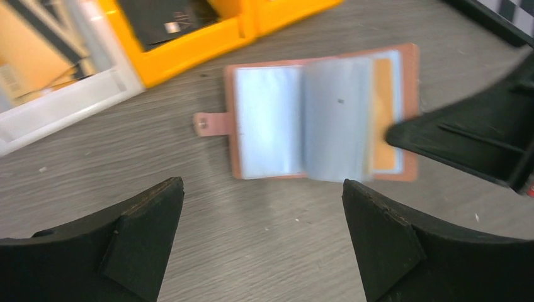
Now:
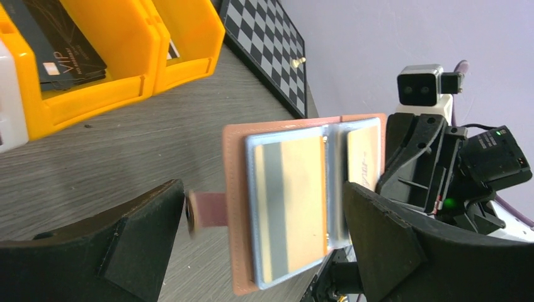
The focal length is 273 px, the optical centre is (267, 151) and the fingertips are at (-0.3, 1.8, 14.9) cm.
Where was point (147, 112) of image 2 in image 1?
[263, 57]
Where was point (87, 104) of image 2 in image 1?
[187, 52]
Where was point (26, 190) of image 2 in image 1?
[156, 128]
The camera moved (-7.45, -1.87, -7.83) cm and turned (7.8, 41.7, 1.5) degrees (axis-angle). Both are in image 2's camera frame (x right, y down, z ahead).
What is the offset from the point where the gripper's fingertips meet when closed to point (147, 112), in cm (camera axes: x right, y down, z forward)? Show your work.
Same point in image 1: (263, 57)
Lens distortion: small
Without the rotation = (263, 57) rotated by (-7.8, -41.7, -1.5) degrees = (19, 77)
Shift in x = 19 - 147 = -128 px
Pixels from centre = 19 - 267 = -248 px
Depth = (focal length × move right - pixels from centre × move ahead) / shift = (273 × (-7.45) - (-248) × (-7.83)) / (-128) = (-2033.85 - 1941.84) / (-128) = -3975.69 / (-128) = 31.1 cm
Right of the camera = (x - centre x) × depth / focal length = (147 - 267) × 31.1 / 273 = -13.7 cm
Down from the camera = (y - centre y) × depth / focal length = (112 - 151) × 31.1 / 273 = -4.4 cm
From the fingertips = (right, down, depth) - fingertips = (-13.7, -4.4, 31.1) - (-0.3, 1.8, 14.9) = (-13.4, -6.2, 16.2) cm
If I closed now, would that point be between the fingertips? no
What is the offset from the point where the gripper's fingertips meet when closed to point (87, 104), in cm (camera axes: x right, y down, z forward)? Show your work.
Same point in image 1: (187, 52)
Lens distortion: small
Without the rotation = (187, 52) rotated by (-7.8, -41.7, -1.5) degrees = (-156, 42)
Shift in x = -156 - 87 = -243 px
Pixels from centre = -156 - 267 = -423 px
Depth = (focal length × move right - pixels from centre × move ahead) / shift = (273 × (-7.45) - (-423) × (-7.83)) / (-243) = (-2033.85 - 3312.09) / (-243) = -5345.94 / (-243) = 22.0 cm
Right of the camera ≈ -14.7 cm
Down from the camera ≈ -3.8 cm
From the fingertips = (right, down, depth) - fingertips = (-14.7, -3.8, 22.0) - (-0.3, 1.8, 14.9) = (-14.4, -5.6, 7.1) cm
If I closed now, would that point be between the fingertips? no
